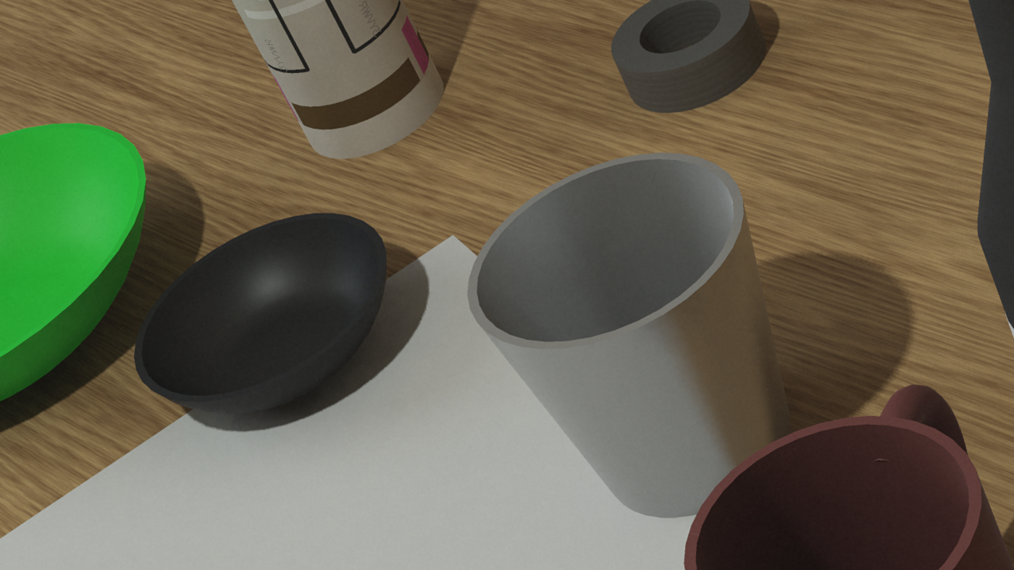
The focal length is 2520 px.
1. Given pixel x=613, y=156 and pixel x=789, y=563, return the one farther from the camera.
Pixel x=613, y=156
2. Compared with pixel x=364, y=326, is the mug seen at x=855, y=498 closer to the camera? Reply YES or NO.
YES
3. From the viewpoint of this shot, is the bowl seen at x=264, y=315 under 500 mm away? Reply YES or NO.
NO
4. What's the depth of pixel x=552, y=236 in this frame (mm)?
768 mm
